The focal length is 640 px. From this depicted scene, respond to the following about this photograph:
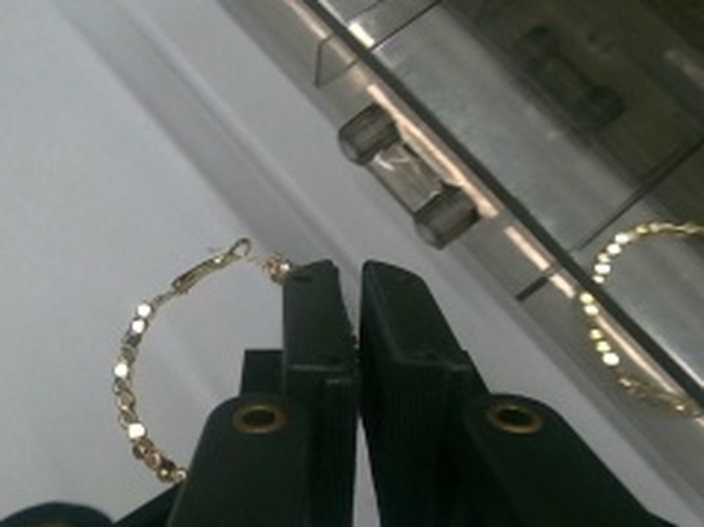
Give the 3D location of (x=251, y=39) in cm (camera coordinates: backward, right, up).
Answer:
(-20.2, -3.2, 7.1)

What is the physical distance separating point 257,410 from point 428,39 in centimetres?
17.1

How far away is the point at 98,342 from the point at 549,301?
0.12 meters

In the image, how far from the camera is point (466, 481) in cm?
6.7

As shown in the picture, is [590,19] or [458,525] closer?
[458,525]

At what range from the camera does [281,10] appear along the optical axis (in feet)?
0.68

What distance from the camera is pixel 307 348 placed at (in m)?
0.08

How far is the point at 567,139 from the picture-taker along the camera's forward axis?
20.5 centimetres

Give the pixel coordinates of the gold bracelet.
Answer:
[142, 363]

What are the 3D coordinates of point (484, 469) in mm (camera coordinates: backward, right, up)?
(-63, 13, -20)

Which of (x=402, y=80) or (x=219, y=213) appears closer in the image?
(x=219, y=213)

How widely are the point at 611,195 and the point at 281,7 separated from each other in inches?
4.66

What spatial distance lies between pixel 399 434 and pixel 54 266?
0.13 m

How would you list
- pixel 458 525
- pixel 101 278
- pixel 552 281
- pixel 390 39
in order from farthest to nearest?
pixel 390 39, pixel 552 281, pixel 101 278, pixel 458 525

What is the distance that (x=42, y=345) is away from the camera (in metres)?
0.16

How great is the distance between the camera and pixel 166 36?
0.648ft

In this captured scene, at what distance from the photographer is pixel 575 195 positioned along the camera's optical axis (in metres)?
0.20

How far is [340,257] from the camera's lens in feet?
0.59
